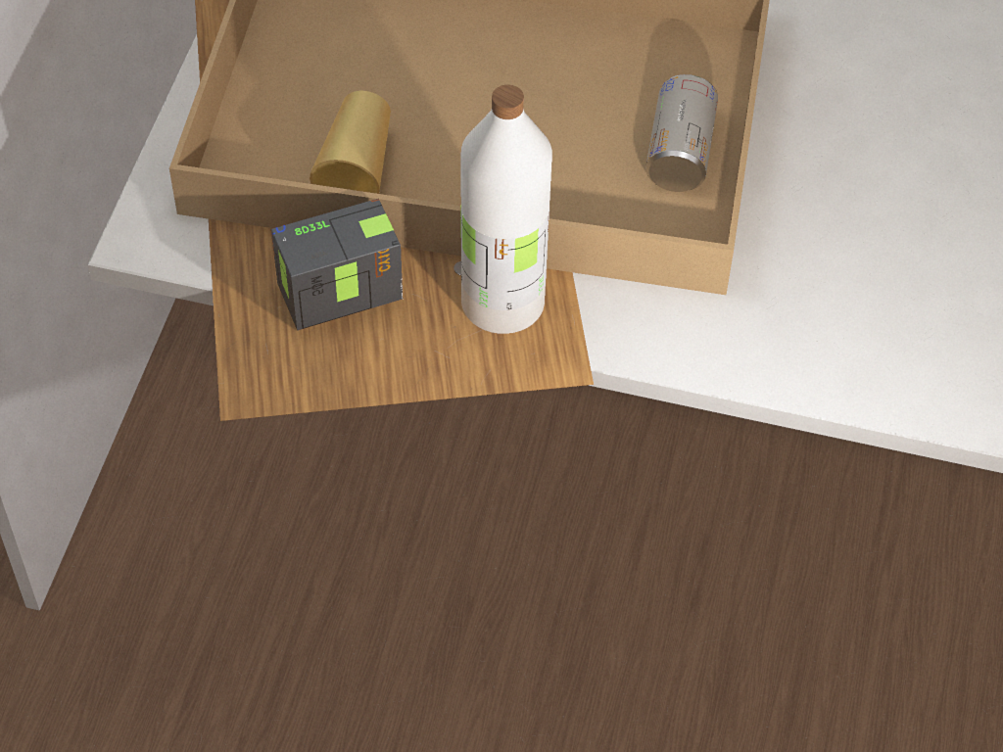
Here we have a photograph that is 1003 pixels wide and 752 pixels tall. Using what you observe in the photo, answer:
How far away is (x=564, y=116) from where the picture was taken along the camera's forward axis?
2327 millimetres

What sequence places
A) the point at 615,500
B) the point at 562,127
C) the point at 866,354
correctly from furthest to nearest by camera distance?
the point at 615,500, the point at 562,127, the point at 866,354

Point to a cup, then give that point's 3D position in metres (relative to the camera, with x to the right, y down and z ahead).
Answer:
(355, 145), at (-0.156, -0.246, 2.199)

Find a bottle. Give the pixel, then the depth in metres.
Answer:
(504, 216), 1.997 metres

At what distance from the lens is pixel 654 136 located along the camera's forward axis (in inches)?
88.35

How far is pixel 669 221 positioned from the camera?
2239mm

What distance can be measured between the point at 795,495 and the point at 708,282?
0.915 meters

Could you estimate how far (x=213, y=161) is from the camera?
228.0cm

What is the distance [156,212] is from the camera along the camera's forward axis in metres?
2.239

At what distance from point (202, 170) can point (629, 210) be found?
1.517ft

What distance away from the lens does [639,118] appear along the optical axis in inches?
91.57

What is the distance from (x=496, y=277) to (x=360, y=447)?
1.024 metres

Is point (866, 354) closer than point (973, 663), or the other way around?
point (866, 354)

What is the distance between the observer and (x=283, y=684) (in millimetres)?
2828

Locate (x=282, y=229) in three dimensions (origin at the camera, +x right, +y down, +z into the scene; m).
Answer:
(-0.224, -0.150, 2.110)

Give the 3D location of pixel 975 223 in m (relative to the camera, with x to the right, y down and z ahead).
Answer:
(0.516, -0.166, 2.247)

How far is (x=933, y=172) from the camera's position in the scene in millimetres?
2289

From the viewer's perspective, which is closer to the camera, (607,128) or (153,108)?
(607,128)

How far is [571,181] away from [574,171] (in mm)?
15
